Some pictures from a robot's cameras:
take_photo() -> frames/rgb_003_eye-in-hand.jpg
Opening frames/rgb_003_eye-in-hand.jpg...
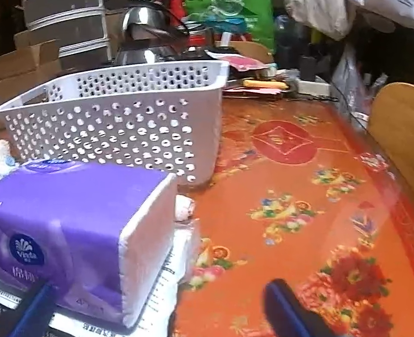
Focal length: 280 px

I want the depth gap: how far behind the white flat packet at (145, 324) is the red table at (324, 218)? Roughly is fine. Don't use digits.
Fourteen centimetres
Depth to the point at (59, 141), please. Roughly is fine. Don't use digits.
Thirty centimetres
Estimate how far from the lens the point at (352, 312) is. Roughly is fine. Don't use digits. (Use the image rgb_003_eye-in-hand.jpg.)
Eighteen centimetres
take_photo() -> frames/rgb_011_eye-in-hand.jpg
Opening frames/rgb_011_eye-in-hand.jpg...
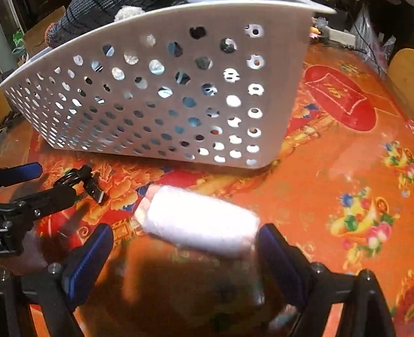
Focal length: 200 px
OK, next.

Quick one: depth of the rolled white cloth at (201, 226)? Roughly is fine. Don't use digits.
Eleven centimetres
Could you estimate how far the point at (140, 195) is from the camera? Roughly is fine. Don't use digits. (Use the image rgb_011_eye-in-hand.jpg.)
Sixteen centimetres
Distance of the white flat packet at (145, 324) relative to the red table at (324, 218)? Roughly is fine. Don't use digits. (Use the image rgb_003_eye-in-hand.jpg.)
Twenty-two centimetres
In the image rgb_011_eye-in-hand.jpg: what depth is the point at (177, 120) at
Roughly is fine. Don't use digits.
Twelve centimetres
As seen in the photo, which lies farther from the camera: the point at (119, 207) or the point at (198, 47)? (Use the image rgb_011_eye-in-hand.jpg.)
The point at (119, 207)
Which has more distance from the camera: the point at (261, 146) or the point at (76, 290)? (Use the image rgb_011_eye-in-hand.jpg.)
The point at (261, 146)
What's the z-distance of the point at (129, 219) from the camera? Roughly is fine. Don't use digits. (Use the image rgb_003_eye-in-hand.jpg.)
Thirteen centimetres
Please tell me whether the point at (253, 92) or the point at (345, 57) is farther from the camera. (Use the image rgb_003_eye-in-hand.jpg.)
The point at (345, 57)
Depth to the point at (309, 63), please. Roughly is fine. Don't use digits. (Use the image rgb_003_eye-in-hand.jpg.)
Seventy-one centimetres
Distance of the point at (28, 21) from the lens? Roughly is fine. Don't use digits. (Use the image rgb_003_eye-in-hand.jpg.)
Sixty-two centimetres
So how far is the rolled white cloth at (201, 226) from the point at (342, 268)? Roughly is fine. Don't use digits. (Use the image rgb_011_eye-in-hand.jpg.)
Eleven centimetres
